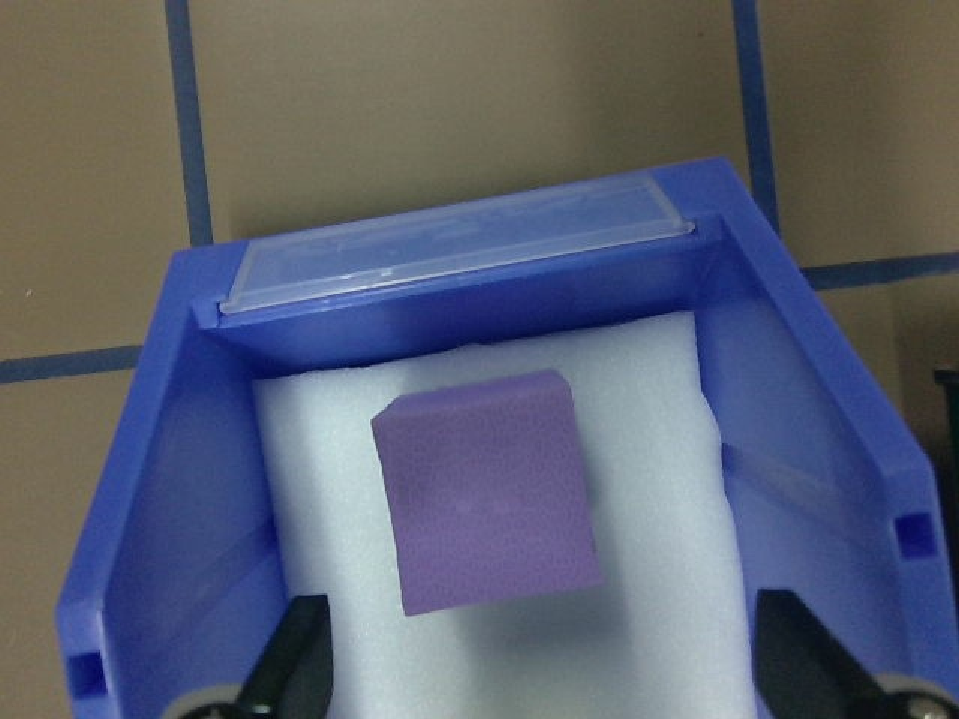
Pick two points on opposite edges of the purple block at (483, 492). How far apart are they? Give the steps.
Real size ≈ 5.9 cm
Endpoints: (389, 509), (583, 476)
Apparent size = √((583 − 389)² + (509 − 476)²) = 197 px
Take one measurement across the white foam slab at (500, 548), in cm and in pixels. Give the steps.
Real size ≈ 16.7 cm
Endpoints: (288, 583), (730, 512)
Apparent size = √((730 − 288)² + (583 − 512)²) = 448 px
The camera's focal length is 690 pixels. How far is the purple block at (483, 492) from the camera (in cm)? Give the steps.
Depth = focal length × real size ÷ apparent size = 690 × 5.9 ÷ 197 = 20.7 cm
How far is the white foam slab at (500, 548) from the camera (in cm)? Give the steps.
Depth = focal length × real size ÷ apparent size = 690 × 16.7 ÷ 448 = 25.7 cm
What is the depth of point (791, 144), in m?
0.29
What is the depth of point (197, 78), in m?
0.30
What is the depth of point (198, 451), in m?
0.21
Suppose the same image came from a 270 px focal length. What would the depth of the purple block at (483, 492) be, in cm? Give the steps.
Depth = focal length × real size ÷ apparent size = 270 × 5.9 ÷ 197 = 8.1 cm
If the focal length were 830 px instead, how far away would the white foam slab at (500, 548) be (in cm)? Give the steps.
Depth = focal length × real size ÷ apparent size = 830 × 16.7 ÷ 448 = 30.9 cm
